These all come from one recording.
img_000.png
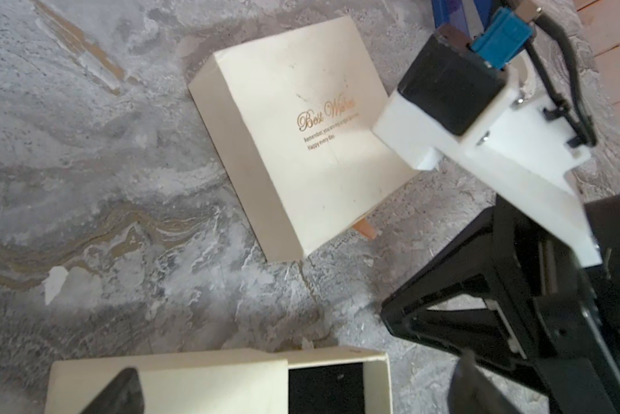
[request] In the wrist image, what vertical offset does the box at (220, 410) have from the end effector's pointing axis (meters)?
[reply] Down 0.04 metres.
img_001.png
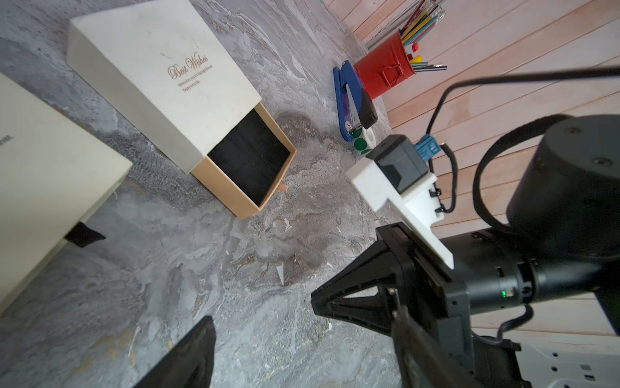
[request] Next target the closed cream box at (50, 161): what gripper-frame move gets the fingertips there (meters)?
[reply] Left 0.11 metres / up 0.06 metres / forward 0.03 metres.
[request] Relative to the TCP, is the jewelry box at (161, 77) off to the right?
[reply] No.
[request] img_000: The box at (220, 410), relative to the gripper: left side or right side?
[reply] Left.
